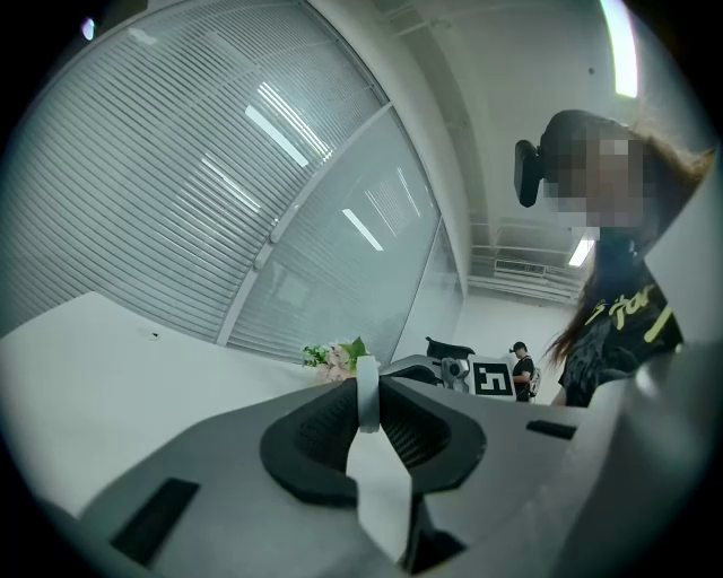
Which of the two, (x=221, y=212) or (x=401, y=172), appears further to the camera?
(x=401, y=172)

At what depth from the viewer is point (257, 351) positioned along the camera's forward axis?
515 millimetres

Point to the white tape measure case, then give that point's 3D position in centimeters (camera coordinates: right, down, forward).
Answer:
(366, 395), at (0.2, 6.5, 9.6)

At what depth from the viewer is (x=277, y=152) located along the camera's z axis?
453 millimetres

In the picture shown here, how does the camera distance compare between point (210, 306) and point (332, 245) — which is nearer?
point (210, 306)

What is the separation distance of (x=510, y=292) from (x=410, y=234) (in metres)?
3.055

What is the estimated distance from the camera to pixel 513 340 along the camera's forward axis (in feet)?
7.713

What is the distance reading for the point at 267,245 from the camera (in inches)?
19.58

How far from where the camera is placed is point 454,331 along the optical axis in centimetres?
290.3

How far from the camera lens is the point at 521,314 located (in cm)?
247.1

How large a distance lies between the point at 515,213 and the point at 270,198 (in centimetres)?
308.1

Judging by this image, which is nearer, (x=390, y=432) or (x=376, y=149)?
(x=390, y=432)

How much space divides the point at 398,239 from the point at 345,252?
17.42 inches

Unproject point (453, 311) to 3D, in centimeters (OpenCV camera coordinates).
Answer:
(141.0, 31.8, 247.9)

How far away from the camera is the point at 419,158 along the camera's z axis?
107.1 cm

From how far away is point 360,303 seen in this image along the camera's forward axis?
2.890 feet

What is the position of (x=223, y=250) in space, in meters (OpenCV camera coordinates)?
(-0.410, -0.120, 0.410)

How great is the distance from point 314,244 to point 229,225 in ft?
1.001
